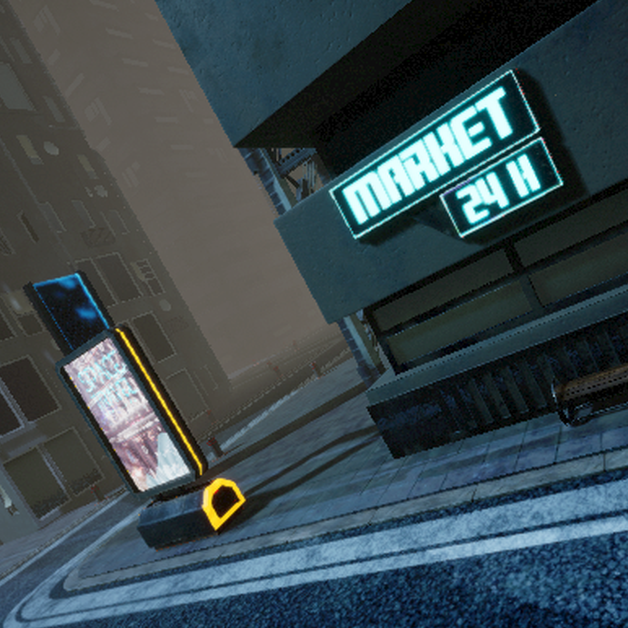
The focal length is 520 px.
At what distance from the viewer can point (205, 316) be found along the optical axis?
55386 millimetres

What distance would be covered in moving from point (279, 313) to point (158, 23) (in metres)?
34.2

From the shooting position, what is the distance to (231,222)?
187ft

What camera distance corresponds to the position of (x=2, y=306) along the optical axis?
19743 mm

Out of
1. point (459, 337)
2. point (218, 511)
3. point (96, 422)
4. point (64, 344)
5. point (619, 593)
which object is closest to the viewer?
point (619, 593)

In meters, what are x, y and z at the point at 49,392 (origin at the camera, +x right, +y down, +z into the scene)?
(-9.56, 2.98, 19.84)

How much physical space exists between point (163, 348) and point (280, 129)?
19080 millimetres

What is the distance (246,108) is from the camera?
21.4ft

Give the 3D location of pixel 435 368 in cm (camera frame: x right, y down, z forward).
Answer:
(150, 68, 621)

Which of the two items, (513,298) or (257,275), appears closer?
(513,298)

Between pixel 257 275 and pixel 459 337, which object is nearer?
pixel 459 337

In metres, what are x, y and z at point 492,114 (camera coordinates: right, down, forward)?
(1.75, -1.92, 5.09)

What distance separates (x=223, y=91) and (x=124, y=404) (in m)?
7.73

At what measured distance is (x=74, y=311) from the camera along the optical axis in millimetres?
11978

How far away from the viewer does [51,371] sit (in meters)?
21.7

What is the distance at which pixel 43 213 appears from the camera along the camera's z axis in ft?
73.1

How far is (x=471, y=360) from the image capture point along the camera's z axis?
596 centimetres

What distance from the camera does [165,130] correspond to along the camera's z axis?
55684 mm

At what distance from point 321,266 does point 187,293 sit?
167ft

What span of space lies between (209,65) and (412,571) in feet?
19.8

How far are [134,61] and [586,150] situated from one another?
59143 millimetres

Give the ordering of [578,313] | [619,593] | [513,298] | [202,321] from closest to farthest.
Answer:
[619,593] → [578,313] → [513,298] → [202,321]

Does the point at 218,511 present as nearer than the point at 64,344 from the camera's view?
Yes
